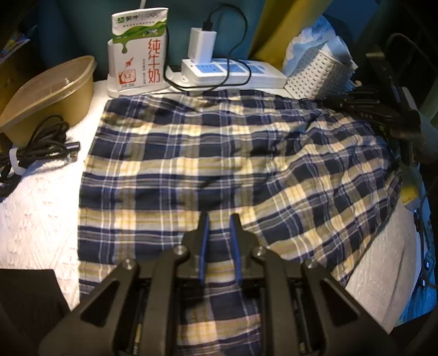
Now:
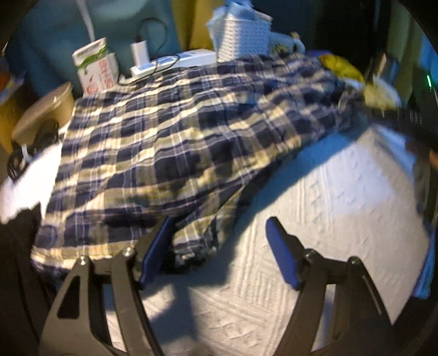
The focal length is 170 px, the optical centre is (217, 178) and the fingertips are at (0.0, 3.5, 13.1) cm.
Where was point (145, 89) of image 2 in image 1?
[222, 113]
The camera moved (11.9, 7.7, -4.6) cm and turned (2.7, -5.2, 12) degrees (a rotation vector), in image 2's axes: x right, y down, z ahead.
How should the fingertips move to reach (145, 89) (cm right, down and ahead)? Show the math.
Same point in image 1: (222, 113)
Lens distortion: too large to triangulate
Estimated depth: about 21.7 cm
Right of the camera: about -10.9 cm
Down from the camera: about -13.5 cm
Offset = (right, down, depth) - fingertips = (-10.9, -13.5, 21.7) - (0.0, 3.5, 13.1) = (-10.9, -17.0, 8.6) cm
Would closing now pinch that exact spot? no
